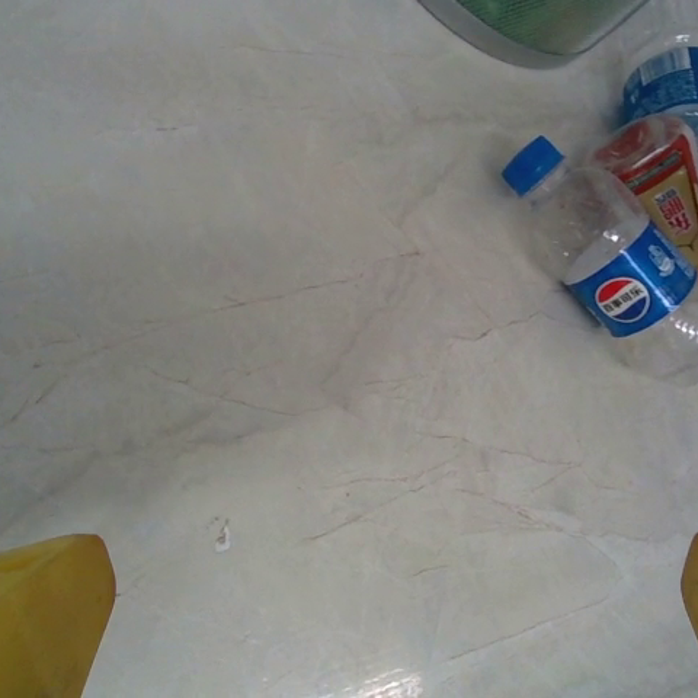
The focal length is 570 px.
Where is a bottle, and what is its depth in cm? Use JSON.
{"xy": [669, 319], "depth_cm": 30.7}
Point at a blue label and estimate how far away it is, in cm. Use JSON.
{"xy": [650, 279], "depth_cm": 29.2}
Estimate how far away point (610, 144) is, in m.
0.348
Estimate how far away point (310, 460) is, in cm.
23.3
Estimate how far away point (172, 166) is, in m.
0.233
